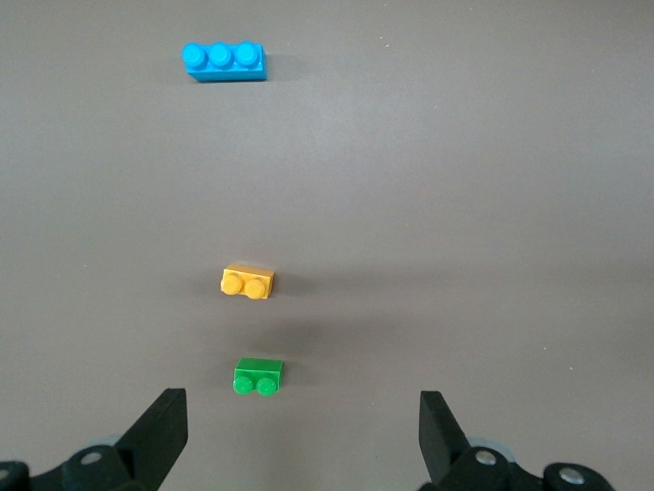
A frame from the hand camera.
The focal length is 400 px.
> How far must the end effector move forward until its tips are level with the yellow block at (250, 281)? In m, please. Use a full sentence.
The gripper's remaining advance to be level with the yellow block at (250, 281) is 0.350 m.
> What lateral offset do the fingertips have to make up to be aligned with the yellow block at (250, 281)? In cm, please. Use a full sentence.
The lateral shift required before the jaws line up with the yellow block at (250, 281) is 9.3 cm to the left.
